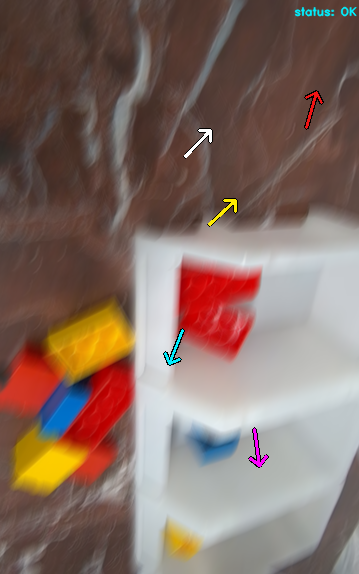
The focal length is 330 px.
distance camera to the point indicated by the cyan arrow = 228 mm.
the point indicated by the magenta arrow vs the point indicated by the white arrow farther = The point indicated by the magenta arrow.
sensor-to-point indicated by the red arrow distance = 224 mm.
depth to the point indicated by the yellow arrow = 240 mm.
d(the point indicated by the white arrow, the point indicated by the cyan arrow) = 158 mm.
